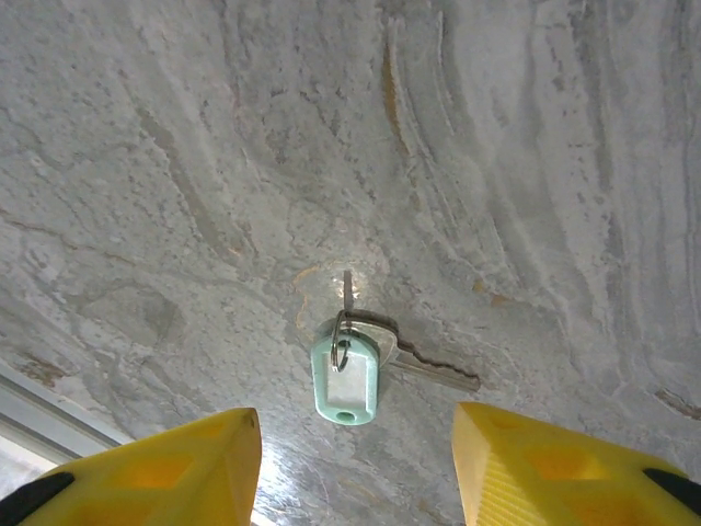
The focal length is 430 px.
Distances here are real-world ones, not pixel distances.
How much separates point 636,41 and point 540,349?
84mm

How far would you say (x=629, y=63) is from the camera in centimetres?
8.3

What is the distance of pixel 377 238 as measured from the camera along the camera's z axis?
113 millimetres

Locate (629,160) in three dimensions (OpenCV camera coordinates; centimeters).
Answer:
(6.1, -2.3, 9.4)

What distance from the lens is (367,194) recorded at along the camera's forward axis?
0.106 metres

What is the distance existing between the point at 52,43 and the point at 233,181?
0.048 meters

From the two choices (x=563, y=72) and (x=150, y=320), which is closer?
(x=563, y=72)

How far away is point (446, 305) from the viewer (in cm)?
12.4

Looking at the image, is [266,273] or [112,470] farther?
[266,273]

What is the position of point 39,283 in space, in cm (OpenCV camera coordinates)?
(-10.1, 0.6, 13.8)

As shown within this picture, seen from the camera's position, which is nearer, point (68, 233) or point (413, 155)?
point (413, 155)

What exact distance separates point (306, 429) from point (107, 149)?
0.396 ft

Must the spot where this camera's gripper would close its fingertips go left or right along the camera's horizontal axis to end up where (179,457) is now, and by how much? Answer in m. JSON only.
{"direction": "left", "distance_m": 0.030}

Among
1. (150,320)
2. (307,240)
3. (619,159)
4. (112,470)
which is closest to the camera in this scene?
(112,470)

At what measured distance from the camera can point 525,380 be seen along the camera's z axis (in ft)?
0.455

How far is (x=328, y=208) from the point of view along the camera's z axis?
4.33 inches

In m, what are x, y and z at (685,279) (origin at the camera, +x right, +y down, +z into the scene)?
(0.087, 0.004, 0.110)

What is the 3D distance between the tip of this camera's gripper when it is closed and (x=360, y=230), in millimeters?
48

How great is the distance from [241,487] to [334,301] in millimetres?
59

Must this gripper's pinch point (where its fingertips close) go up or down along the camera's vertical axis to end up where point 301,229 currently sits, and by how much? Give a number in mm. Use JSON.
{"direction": "up", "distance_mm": 44}

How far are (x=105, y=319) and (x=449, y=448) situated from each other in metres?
0.135

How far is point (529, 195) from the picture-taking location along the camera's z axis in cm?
10.1

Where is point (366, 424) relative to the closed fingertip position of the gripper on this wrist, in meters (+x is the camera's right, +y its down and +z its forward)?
(0.004, 0.026, 0.070)

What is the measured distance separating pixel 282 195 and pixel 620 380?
119 millimetres

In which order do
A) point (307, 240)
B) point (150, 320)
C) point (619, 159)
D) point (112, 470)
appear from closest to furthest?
1. point (112, 470)
2. point (619, 159)
3. point (307, 240)
4. point (150, 320)

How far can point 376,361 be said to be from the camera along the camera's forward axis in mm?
137

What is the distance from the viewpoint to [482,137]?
0.095 meters
